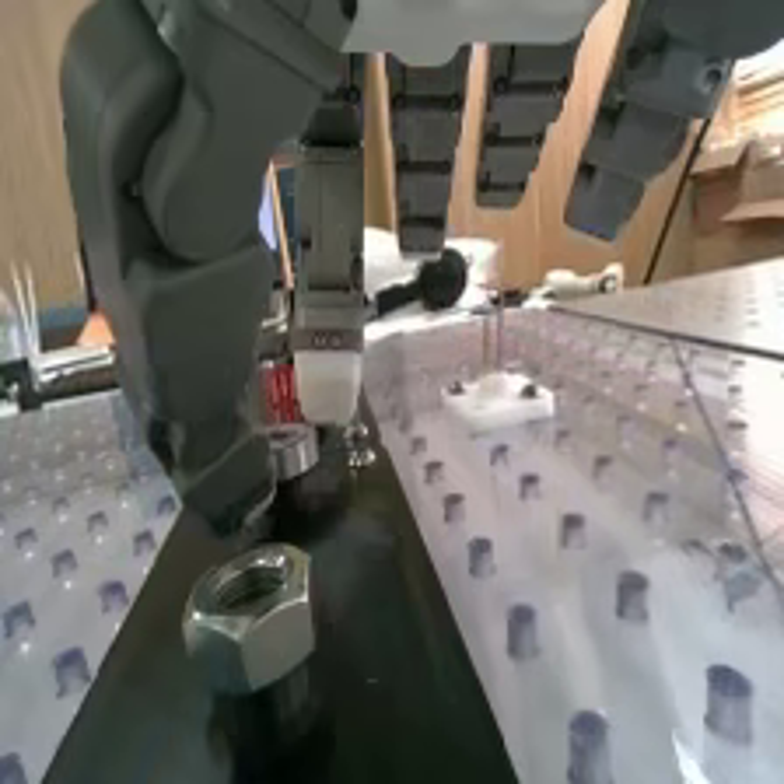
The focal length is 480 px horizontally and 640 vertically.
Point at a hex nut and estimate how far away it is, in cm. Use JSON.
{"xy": [250, 617], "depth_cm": 6.7}
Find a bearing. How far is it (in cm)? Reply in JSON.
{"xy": [295, 449], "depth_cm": 13.2}
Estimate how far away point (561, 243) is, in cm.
269.2
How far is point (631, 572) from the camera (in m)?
0.104
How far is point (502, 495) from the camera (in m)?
0.143
